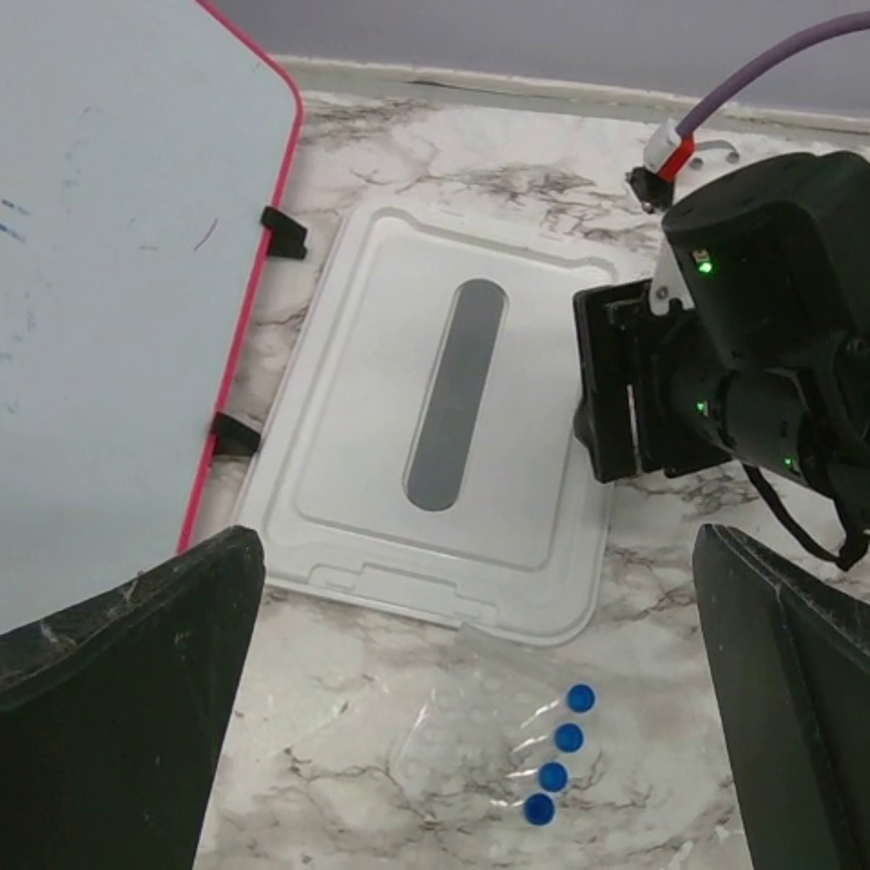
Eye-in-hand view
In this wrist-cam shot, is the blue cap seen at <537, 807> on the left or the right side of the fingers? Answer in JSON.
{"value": "right"}
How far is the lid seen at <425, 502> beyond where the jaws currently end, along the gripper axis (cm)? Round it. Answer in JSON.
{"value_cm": 19}
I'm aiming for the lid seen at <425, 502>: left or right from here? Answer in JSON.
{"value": "left"}
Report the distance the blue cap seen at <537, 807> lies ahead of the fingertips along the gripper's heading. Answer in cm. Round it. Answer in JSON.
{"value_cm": 4}
